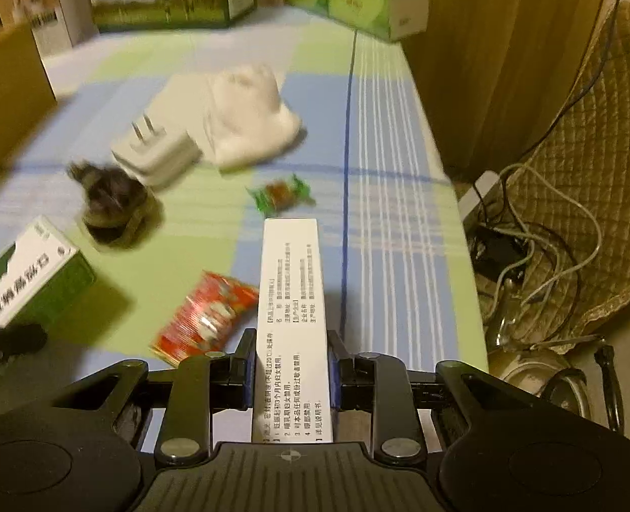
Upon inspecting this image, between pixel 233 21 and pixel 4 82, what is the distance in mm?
363

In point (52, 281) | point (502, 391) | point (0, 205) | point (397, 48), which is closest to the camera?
point (502, 391)

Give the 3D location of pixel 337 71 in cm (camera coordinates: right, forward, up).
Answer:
(3.0, 41.5, 22.0)

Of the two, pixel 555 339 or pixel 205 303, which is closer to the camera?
pixel 205 303

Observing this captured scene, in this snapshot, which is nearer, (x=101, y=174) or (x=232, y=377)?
(x=232, y=377)

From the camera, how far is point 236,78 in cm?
30.1

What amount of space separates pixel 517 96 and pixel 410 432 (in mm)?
860

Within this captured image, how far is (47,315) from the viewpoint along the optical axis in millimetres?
178

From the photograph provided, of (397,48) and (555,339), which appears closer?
(397,48)

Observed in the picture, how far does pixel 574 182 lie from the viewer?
586 millimetres

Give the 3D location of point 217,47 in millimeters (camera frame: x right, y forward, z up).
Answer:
(-134, 463, 295)

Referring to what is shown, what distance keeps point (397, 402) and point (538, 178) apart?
804 mm

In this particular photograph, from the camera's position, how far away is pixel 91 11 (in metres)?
0.52

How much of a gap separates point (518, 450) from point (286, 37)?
22.09 inches

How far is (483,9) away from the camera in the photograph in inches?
21.44

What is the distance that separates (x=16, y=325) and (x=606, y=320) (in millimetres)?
716

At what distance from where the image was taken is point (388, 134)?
341 millimetres

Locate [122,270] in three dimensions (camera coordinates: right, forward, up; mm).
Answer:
(-137, 244, -11)

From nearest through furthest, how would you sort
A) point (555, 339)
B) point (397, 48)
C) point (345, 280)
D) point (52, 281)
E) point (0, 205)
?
1. point (52, 281)
2. point (345, 280)
3. point (0, 205)
4. point (397, 48)
5. point (555, 339)

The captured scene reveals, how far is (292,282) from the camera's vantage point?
142 millimetres

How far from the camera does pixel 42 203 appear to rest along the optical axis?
28.2cm

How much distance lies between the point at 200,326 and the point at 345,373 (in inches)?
5.04

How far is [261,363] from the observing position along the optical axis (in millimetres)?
118
